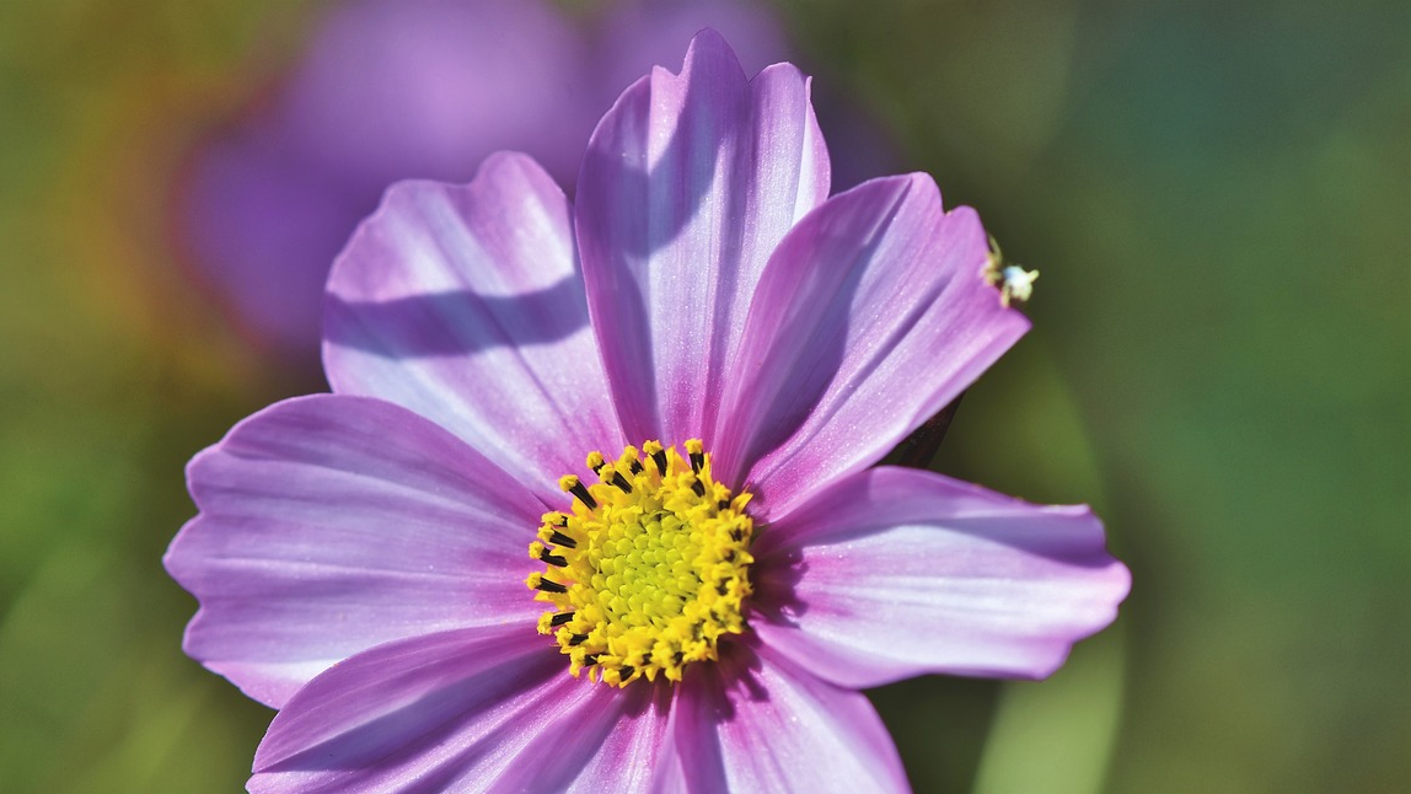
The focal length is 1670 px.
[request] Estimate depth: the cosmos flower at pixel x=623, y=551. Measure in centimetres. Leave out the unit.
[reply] 11.5
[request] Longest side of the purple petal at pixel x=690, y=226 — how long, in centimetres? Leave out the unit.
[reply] 2.6
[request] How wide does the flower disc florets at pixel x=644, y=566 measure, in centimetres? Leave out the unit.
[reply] 1.5
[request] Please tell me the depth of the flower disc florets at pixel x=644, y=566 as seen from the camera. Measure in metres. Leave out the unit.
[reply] 0.115
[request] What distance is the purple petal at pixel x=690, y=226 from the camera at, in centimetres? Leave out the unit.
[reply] 11.0
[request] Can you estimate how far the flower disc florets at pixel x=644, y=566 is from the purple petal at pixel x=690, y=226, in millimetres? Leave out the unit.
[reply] 23
